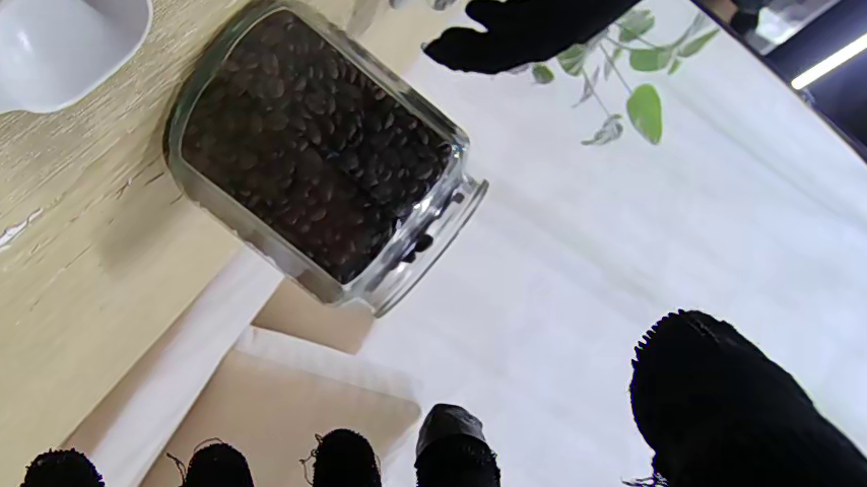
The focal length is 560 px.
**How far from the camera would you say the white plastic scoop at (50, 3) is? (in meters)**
0.140

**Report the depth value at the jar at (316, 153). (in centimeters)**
25.2

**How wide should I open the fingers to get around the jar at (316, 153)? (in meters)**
0.141

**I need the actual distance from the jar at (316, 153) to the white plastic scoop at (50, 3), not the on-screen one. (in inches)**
5.0

